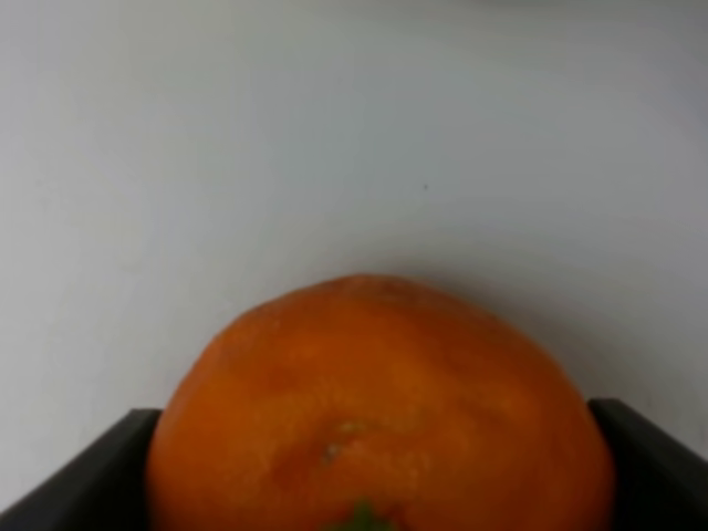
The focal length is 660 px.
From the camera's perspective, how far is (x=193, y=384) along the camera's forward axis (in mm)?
99

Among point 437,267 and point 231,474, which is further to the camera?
point 437,267

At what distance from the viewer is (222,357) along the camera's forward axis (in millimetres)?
98

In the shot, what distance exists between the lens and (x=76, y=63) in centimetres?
14.9

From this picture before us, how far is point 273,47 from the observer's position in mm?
148

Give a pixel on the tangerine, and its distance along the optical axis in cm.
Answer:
[376, 410], 8.6 cm

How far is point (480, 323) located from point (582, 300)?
5.3 centimetres

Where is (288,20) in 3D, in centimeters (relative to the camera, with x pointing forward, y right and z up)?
(14.8, -1.4, 5.5)

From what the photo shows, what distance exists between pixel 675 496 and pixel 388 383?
3.9cm

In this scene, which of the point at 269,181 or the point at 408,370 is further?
the point at 269,181

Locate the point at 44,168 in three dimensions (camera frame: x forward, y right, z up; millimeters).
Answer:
(148, -68, 22)

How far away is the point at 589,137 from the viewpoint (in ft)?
0.474

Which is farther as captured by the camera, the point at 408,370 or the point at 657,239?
the point at 657,239

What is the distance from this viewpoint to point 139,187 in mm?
148

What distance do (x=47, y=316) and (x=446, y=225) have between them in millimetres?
90

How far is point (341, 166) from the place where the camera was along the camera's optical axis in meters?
0.146

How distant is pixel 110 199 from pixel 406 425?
0.307ft

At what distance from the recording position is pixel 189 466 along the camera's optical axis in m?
0.091
